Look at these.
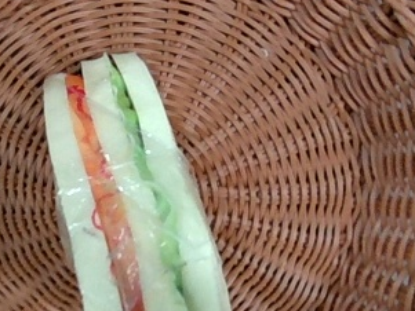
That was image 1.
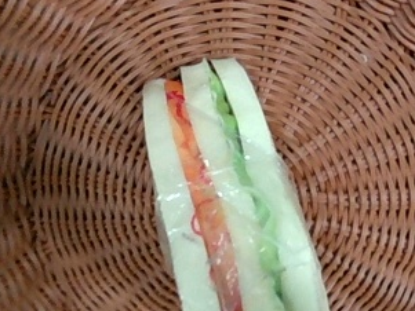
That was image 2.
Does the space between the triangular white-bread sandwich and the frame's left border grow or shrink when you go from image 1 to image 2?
grow
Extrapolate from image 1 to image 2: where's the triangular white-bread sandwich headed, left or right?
right
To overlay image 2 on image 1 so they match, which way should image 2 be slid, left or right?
left
